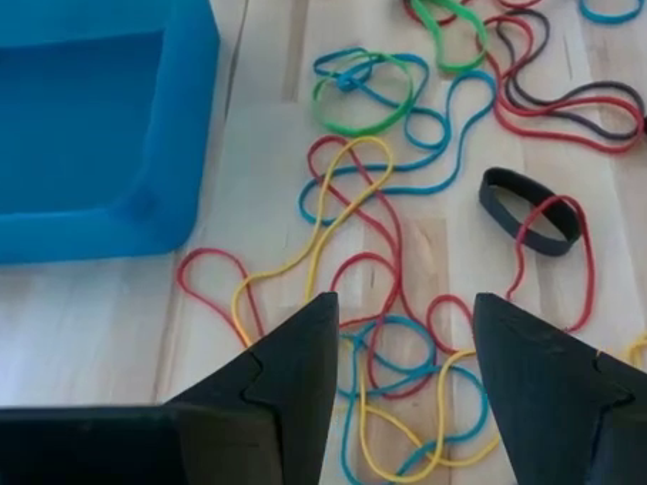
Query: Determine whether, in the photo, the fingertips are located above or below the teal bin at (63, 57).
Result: below
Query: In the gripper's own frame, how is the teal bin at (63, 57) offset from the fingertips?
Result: left: 0.219 m, then up: 0.061 m, then forward: 0.238 m
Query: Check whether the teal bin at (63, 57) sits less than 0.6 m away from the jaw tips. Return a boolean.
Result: true
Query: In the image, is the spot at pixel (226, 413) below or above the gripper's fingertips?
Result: below
